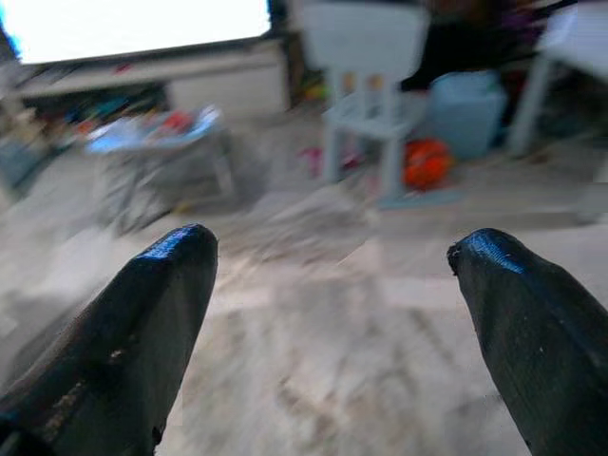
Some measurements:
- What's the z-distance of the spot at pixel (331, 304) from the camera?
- around 1060 millimeters
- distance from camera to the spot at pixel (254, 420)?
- around 843 millimeters
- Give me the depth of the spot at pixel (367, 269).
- around 1154 millimeters
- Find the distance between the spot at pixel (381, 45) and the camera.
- around 1071 millimeters
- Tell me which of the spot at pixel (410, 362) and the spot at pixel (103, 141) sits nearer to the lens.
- the spot at pixel (410, 362)
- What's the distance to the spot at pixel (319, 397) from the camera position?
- around 871 millimeters
